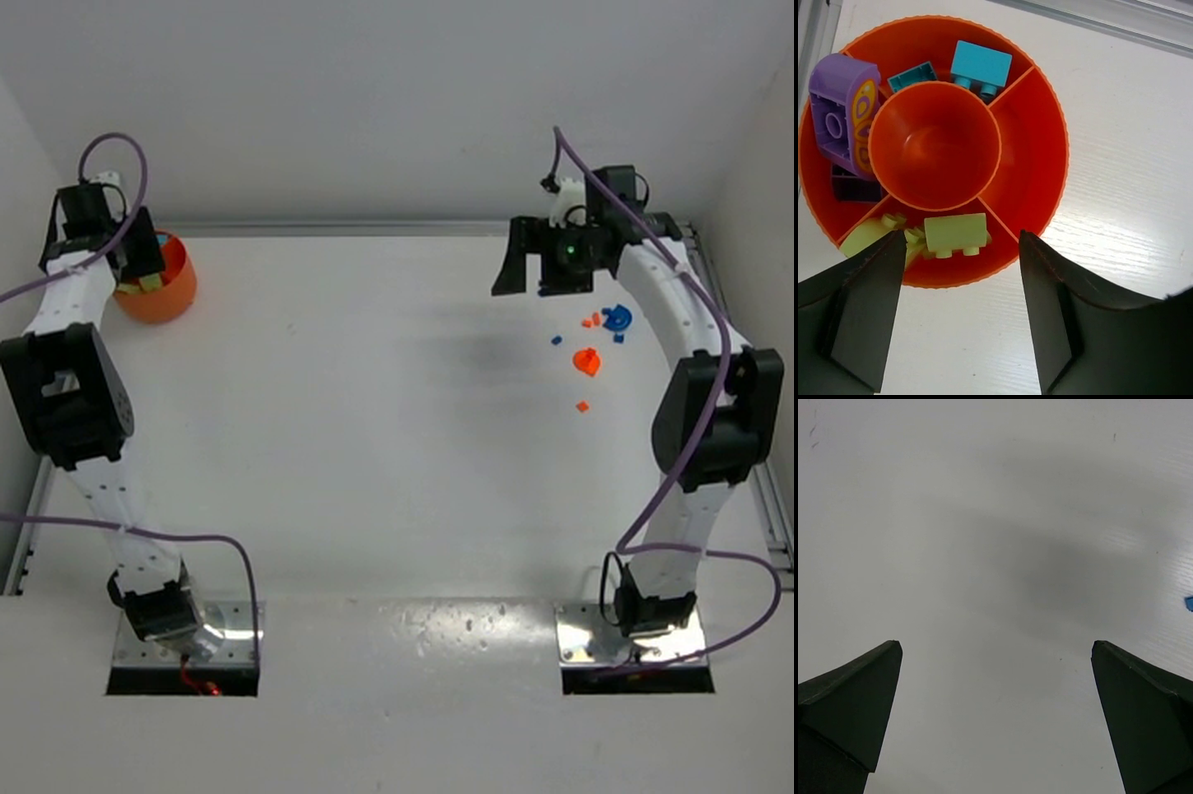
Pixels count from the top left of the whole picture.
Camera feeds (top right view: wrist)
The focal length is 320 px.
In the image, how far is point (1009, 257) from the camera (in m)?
0.184

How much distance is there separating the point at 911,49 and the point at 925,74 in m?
0.023

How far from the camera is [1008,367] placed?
280 millimetres

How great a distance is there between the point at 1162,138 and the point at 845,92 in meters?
0.267

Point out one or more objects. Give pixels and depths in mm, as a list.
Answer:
- round orange bowl (1038, 193): 209 mm

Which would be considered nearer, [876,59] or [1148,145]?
[876,59]

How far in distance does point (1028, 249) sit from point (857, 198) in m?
0.125

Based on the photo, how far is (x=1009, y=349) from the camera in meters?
0.280

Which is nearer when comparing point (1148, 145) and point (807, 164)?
point (807, 164)

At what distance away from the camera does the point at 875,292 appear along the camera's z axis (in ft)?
0.354

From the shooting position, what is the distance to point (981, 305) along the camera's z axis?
0.903 feet

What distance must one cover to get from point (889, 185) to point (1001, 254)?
0.076 meters

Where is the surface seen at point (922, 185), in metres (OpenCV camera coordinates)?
(-0.054, -0.009, 0.238)

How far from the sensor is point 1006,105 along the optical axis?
23.0cm

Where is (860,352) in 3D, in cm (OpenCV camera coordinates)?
(-4.0, 4.6, 9.3)

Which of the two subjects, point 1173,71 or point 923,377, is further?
point 1173,71

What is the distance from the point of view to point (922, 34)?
18.3cm

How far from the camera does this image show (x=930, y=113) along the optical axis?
0.194m
